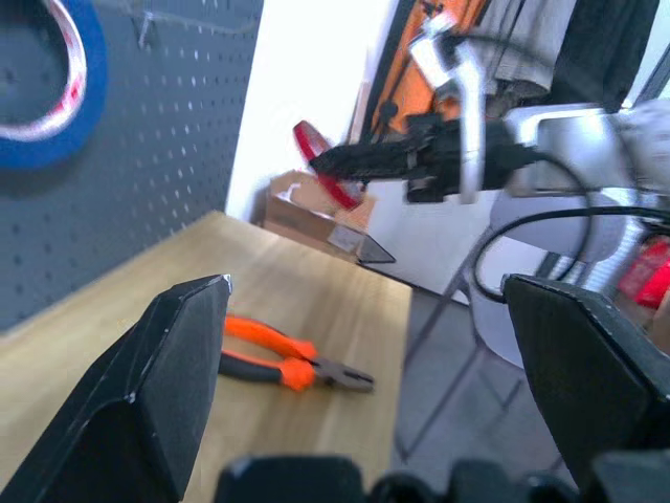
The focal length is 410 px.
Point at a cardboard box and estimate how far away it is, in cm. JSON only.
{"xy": [300, 212], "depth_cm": 105.9}
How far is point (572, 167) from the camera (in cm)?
28.2
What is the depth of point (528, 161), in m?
0.282
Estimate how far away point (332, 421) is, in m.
0.319
